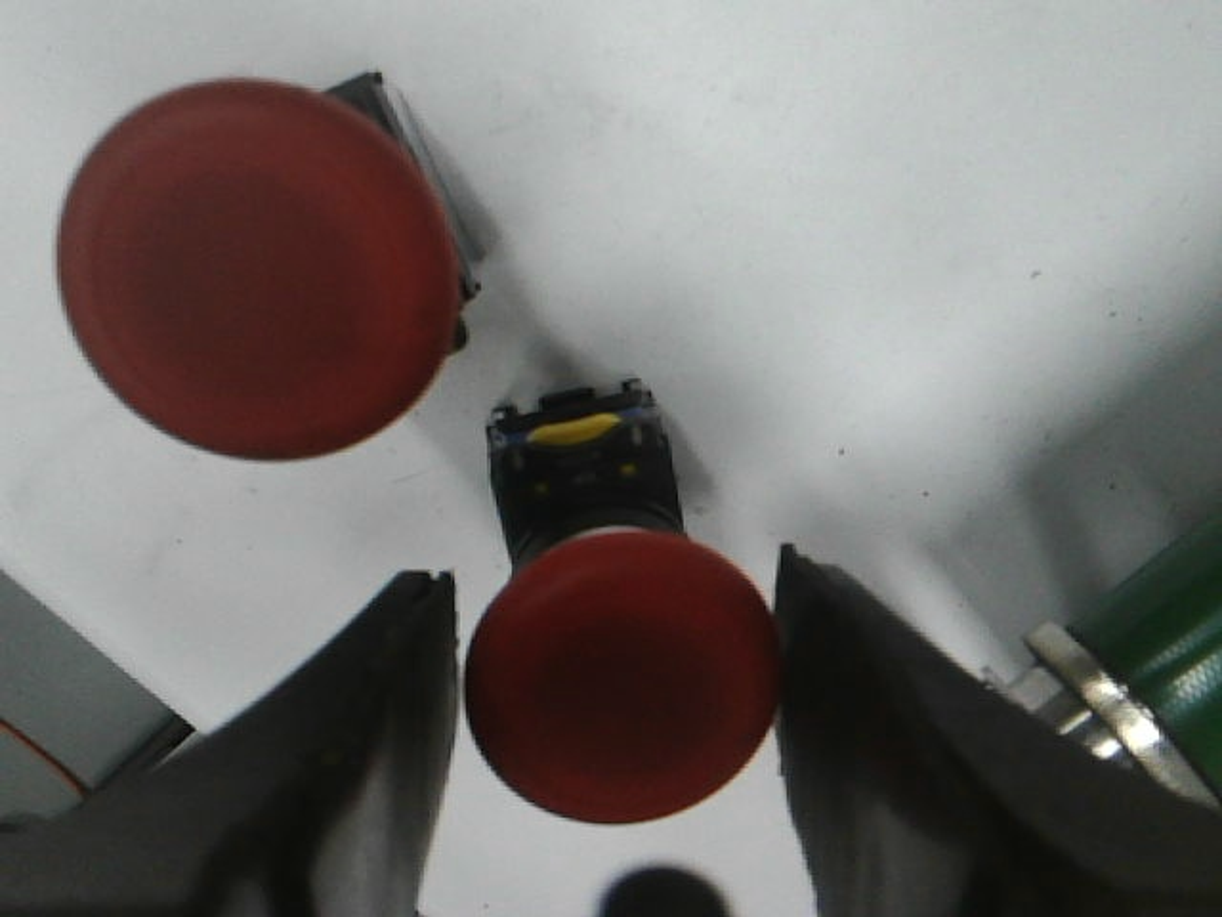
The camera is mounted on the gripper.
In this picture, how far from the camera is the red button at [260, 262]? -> 9.3 cm
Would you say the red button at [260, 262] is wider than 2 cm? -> yes
